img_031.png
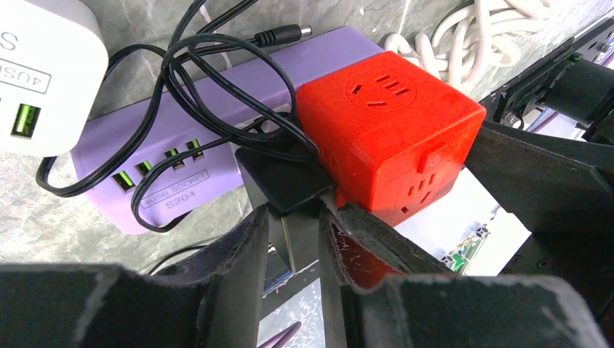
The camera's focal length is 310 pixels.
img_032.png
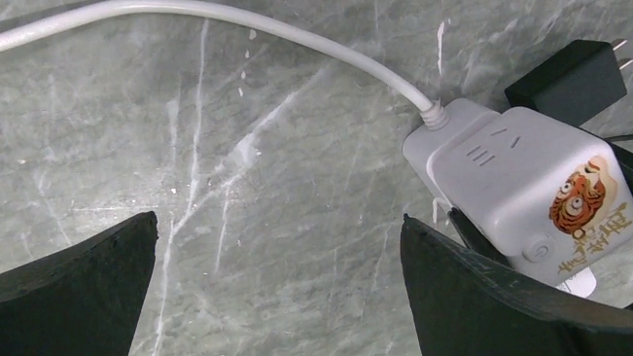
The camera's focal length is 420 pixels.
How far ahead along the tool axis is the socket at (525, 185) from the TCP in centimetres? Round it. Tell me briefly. 2 centimetres more.
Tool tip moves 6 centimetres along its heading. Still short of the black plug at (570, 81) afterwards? yes
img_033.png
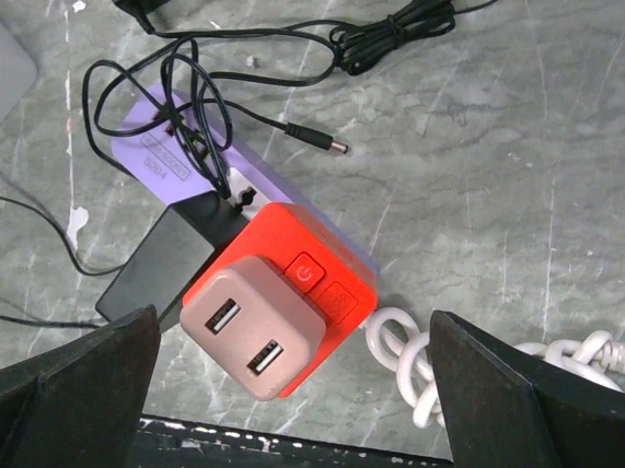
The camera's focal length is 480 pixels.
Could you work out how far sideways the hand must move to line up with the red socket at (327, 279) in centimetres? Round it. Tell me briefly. Best guess: 1 centimetre right.
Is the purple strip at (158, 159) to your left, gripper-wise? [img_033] yes
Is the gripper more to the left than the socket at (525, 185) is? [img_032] yes
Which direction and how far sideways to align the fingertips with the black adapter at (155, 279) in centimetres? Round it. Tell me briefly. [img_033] Probably 6 centimetres left.
